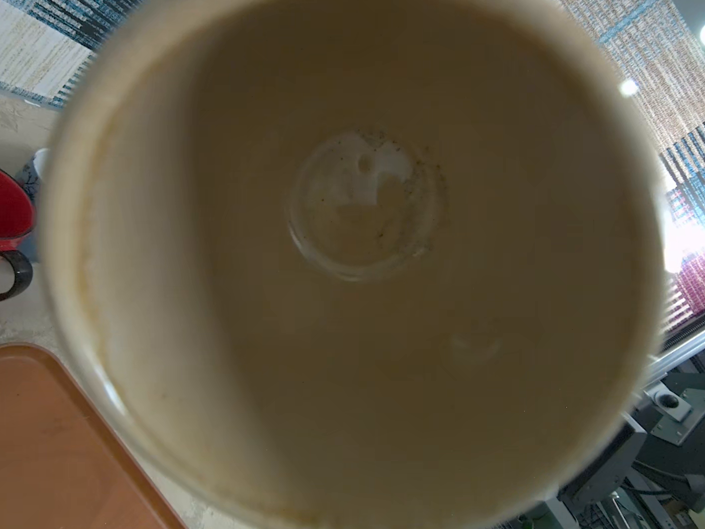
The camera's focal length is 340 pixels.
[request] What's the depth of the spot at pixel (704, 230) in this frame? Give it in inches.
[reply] 26 inches.
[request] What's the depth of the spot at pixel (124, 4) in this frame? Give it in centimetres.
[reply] 52 centimetres.
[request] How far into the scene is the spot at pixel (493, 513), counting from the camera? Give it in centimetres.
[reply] 6 centimetres.
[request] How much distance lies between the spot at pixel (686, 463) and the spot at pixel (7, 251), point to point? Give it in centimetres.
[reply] 95 centimetres.
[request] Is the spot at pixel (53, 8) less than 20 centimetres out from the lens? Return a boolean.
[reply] False
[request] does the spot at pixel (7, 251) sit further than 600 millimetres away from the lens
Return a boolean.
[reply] False
